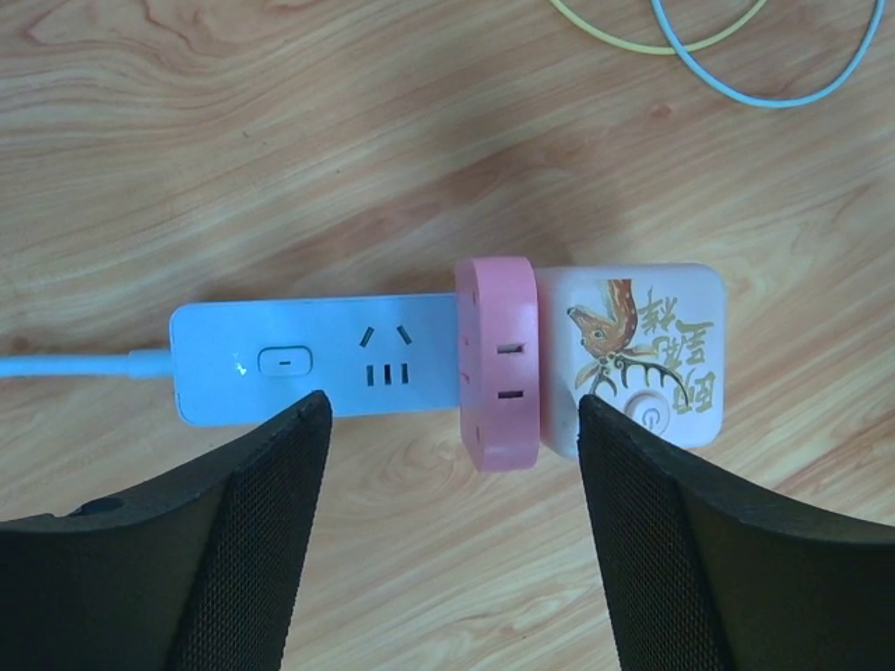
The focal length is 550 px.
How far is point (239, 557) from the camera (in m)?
0.091
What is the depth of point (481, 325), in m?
0.148
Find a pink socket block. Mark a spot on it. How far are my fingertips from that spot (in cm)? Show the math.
Where the fingertips would meet: pixel (452, 414), depth ≈ 14.9 cm
Pink socket block: pixel (495, 287), depth ≈ 14.9 cm
Forward = object depth - fingertip depth = 14.9 - 14.9 = 0.0 cm
Right of the fingertips ≈ 1.2 cm
Down from the fingertips ≈ -3.5 cm
Straight-line distance = sqrt(forward^2 + right^2 + down^2) = sqrt(0.0^2 + 1.2^2 + (-3.5)^2) = 3.7 cm
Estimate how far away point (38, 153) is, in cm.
19.4
